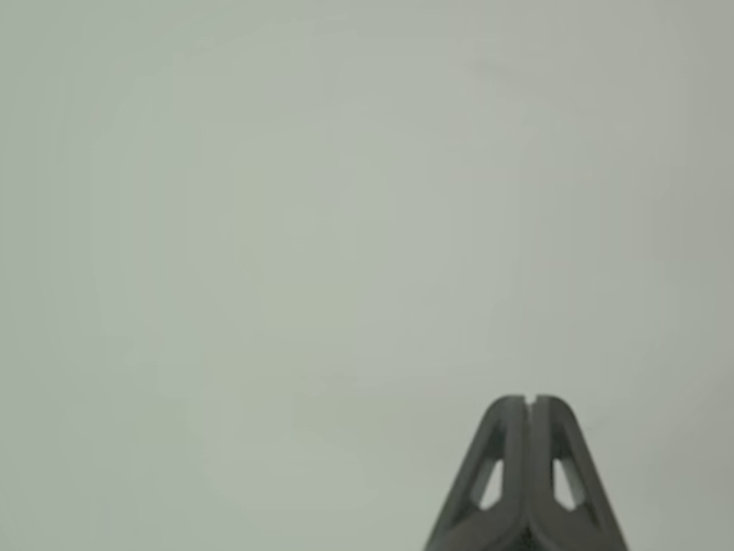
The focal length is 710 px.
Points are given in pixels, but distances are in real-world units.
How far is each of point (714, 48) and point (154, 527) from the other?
0.70 metres

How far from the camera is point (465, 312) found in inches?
24.29

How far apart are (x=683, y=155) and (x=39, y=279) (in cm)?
54.5

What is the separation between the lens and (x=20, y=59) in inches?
23.13

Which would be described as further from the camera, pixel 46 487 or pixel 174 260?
pixel 46 487

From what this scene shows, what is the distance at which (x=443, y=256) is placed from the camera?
0.60 meters

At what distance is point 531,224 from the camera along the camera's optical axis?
1.891ft

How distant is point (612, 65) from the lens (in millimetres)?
517

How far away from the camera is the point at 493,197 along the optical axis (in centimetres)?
57.1

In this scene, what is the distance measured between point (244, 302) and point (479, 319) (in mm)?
203

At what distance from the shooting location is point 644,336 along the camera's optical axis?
0.60 metres

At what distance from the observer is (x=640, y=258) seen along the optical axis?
1.876 feet

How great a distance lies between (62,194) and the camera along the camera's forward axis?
2.060ft

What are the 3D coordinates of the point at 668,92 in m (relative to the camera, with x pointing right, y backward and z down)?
(0.227, -0.517, -0.143)

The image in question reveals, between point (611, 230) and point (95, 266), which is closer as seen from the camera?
point (611, 230)

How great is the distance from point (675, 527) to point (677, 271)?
308 mm

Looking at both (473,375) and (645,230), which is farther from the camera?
(473,375)

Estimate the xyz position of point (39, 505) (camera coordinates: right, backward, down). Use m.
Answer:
(-0.332, -0.775, 0.238)

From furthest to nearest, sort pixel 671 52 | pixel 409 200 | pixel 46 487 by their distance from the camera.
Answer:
pixel 46 487 → pixel 409 200 → pixel 671 52

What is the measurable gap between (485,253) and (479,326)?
70mm

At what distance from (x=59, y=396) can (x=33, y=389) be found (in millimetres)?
23

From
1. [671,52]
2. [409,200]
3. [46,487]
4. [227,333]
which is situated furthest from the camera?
[46,487]

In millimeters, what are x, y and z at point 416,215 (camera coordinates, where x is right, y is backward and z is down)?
(40, -589, -49)
